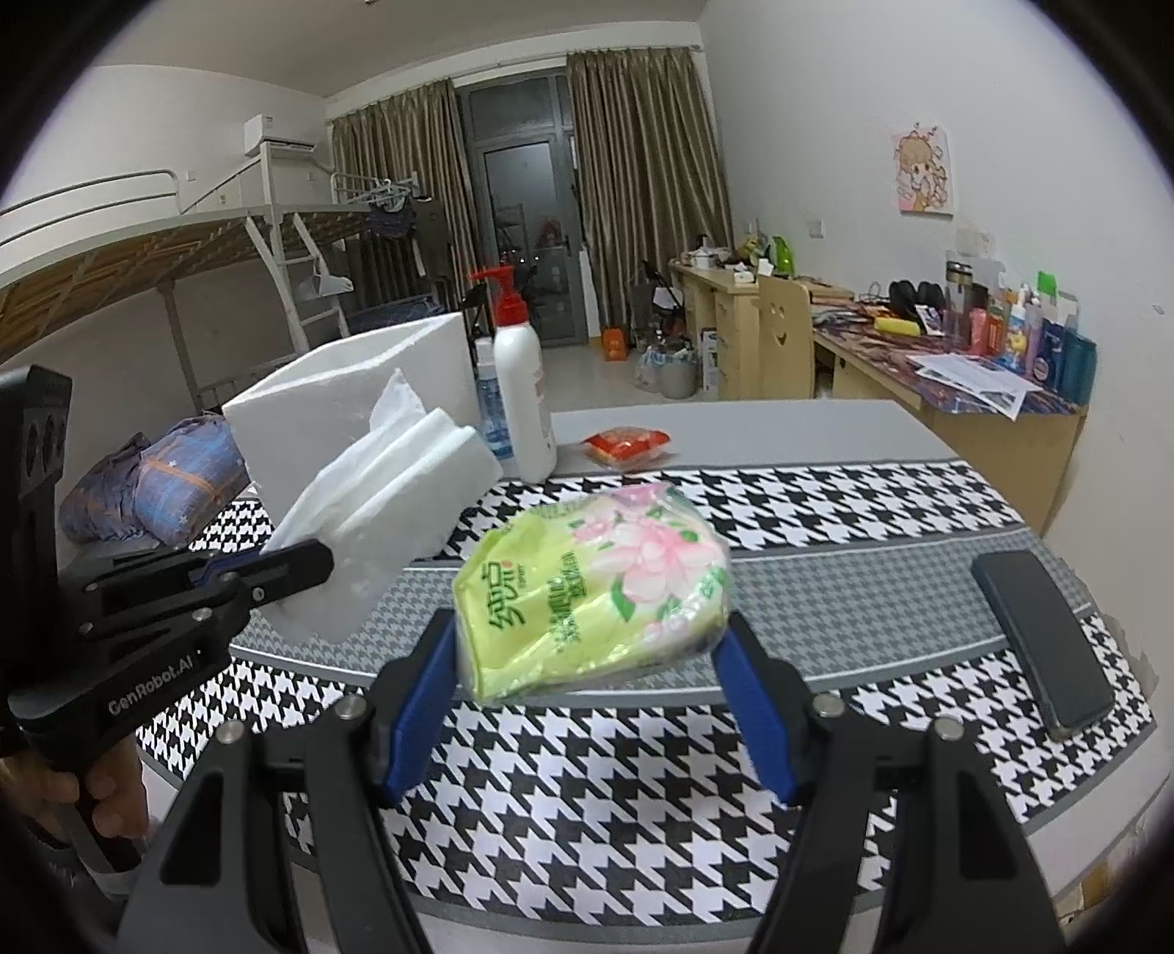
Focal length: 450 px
### How far is the foam box at pixel (307, 412) from where the picture was taken (cm)?
27 centimetres.

### How far is the small red packet at pixel (621, 448) from where the picture was taken (cm)?
41 centimetres.

### How far is the green flowered tissue pack at pixel (593, 588) from where the picture was taken (cm)?
11 centimetres.

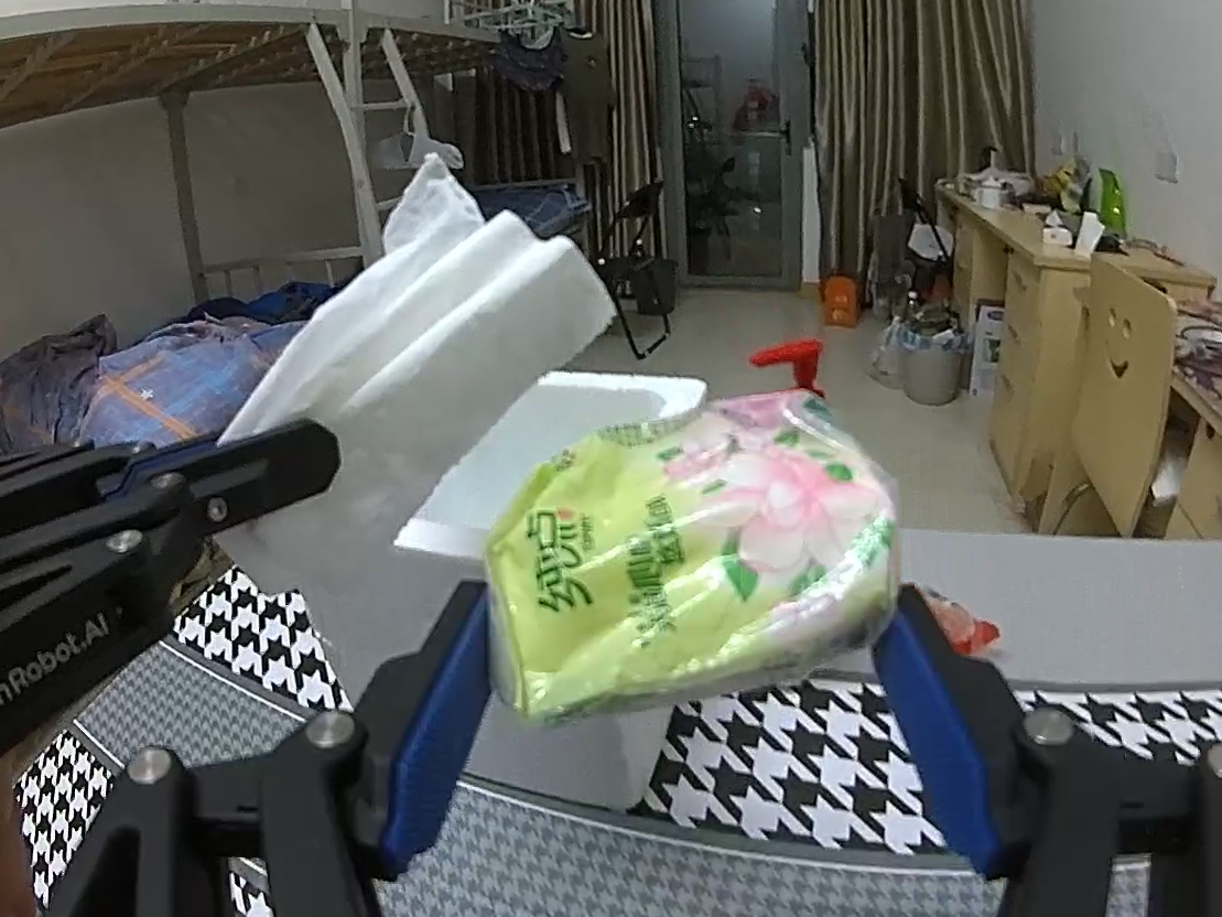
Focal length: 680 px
### How far is the green flowered tissue pack at pixel (713, 550) from where the picture was taken (cm)?
11 centimetres.

